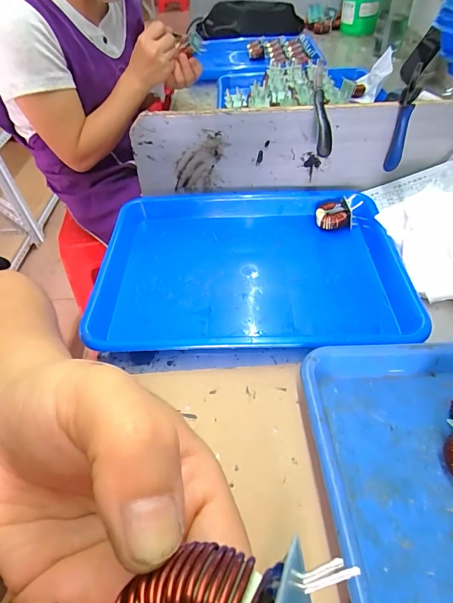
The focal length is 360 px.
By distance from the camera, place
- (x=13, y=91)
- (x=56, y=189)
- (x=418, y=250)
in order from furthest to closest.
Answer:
1. (x=56, y=189)
2. (x=13, y=91)
3. (x=418, y=250)

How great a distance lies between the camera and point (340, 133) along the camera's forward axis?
451 mm

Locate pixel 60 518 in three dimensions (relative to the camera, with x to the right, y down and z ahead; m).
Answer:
(-0.057, 0.074, 0.122)

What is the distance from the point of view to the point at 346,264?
423 mm

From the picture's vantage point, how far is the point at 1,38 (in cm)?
57.6

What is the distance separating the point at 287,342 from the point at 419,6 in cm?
107.1

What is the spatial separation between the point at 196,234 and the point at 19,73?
448 mm

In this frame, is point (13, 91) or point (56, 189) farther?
point (56, 189)

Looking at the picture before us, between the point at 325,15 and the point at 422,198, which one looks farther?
the point at 325,15

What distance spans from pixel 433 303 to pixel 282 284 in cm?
16.1

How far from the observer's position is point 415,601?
217 millimetres

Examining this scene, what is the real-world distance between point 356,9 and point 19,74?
0.99 metres

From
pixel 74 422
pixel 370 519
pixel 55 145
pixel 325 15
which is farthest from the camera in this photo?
pixel 325 15

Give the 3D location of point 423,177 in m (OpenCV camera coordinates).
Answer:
(0.263, -0.165, 0.478)

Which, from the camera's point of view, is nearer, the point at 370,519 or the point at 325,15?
the point at 370,519

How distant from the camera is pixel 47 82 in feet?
2.00

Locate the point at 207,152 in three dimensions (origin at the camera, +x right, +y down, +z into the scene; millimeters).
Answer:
(-25, -196, 470)

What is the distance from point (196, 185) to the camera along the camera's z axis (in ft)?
1.66

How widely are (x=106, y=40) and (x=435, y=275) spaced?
0.74 meters

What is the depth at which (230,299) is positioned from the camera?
0.40 meters

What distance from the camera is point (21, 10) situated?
552 mm

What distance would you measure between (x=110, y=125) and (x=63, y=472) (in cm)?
76.5

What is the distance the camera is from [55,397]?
0.327ft
